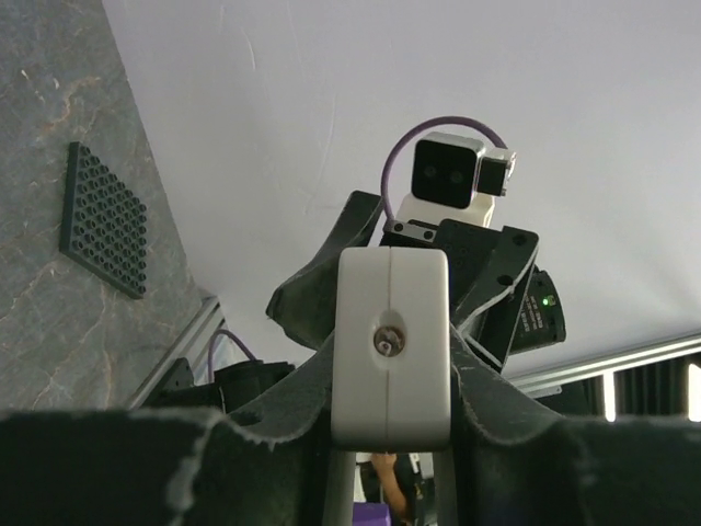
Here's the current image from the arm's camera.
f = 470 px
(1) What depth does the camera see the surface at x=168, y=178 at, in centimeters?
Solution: The camera is 76.0 cm from the surface at x=168, y=178.
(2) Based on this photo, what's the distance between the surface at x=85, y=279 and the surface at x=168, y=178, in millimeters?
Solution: Straight line: 312 mm.
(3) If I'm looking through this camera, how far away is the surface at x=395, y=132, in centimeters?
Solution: Estimated at 76.7 cm.
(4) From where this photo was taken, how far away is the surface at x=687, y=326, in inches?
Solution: It's about 34.1 in away.
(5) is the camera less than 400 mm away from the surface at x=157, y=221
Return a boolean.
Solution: False
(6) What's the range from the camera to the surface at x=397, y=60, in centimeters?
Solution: Depth: 73.7 cm.
